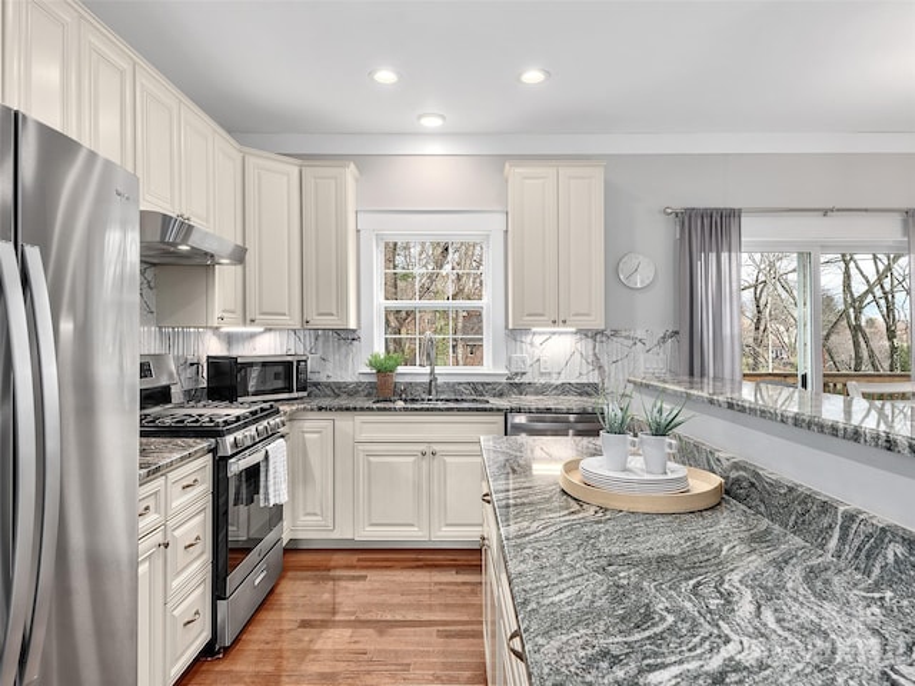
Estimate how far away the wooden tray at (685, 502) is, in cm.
123.7
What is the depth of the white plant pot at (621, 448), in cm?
134.5
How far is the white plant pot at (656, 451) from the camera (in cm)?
131.4
